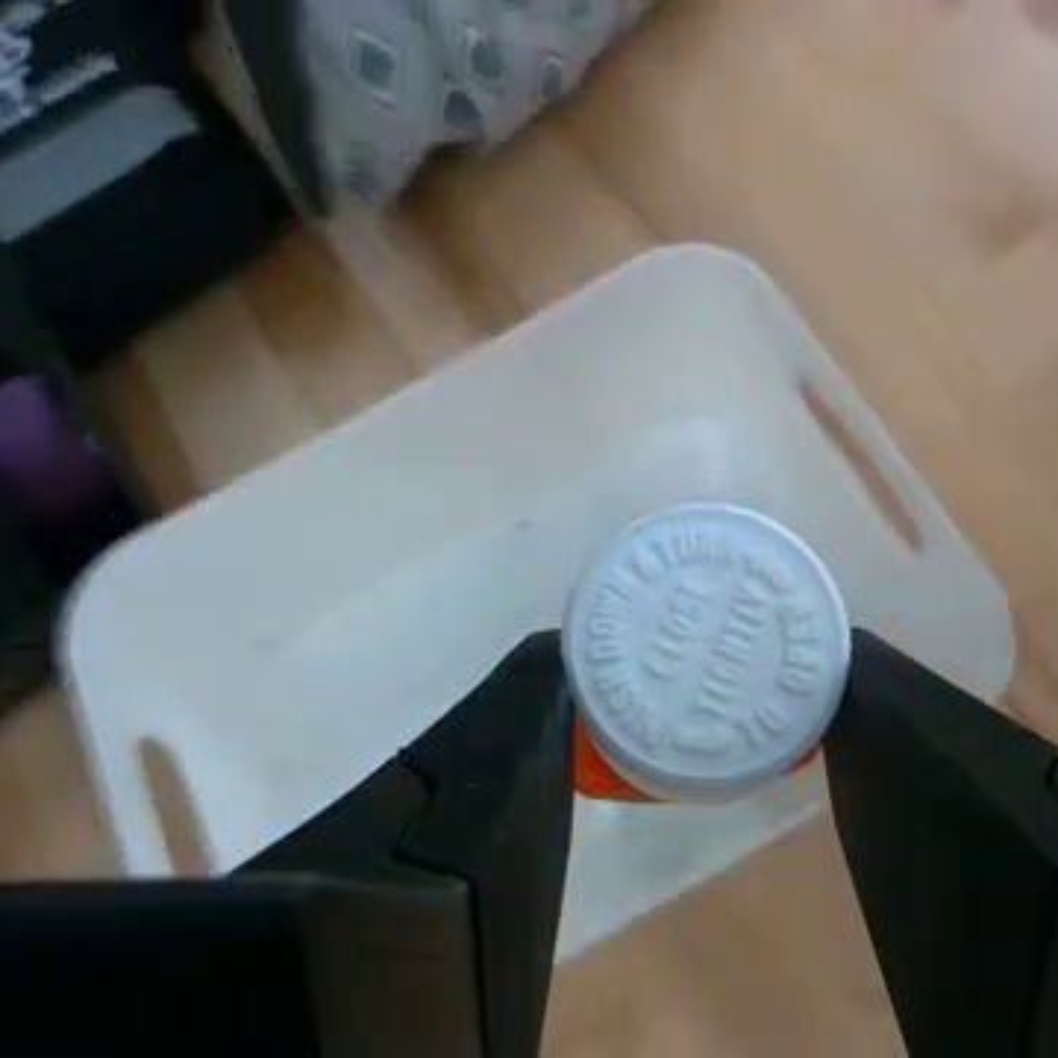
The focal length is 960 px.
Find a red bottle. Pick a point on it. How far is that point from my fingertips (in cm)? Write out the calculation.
Where the fingertips would meet: pixel (720, 686), depth ~ 10.9 cm
Red bottle: pixel (706, 662), depth ~ 9.5 cm
Ahead = object depth - fingertip depth = 9.5 - 10.9 = -1.4 cm
Right of the fingertips ~ -0.3 cm
Down from the fingertips ~ -0.5 cm
Total distance = sqrt(ahead**2 + right**2 + down**2) = sqrt((-1.4)**2 + (-0.3)**2 + (-0.5)**2) = 1.5 cm
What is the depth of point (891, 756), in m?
0.082
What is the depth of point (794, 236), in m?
0.334
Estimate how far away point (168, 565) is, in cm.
24.0
